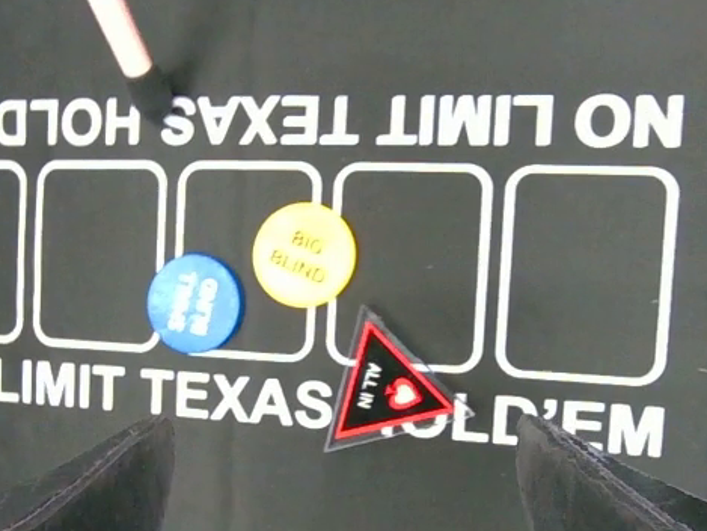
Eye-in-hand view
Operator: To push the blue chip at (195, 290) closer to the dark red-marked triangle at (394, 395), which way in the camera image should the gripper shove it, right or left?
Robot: Right.
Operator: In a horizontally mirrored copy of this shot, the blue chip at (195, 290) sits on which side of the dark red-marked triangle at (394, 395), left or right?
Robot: Right.
